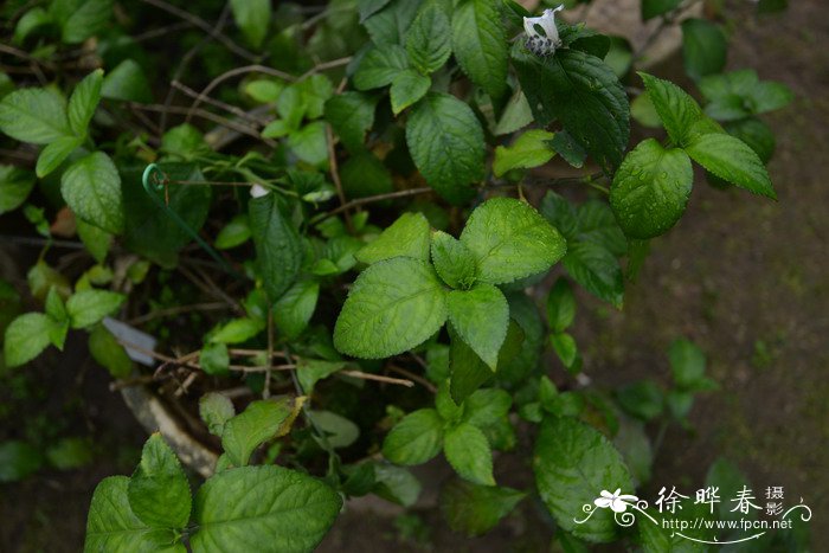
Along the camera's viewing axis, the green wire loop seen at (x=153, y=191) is 24.0 inches out.
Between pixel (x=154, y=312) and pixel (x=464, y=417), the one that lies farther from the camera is pixel (x=154, y=312).
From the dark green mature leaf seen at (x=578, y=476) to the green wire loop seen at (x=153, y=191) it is 11.7 inches.
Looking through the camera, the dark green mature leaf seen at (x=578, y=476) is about 23.8 inches away.
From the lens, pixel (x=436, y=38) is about 23.3 inches away.
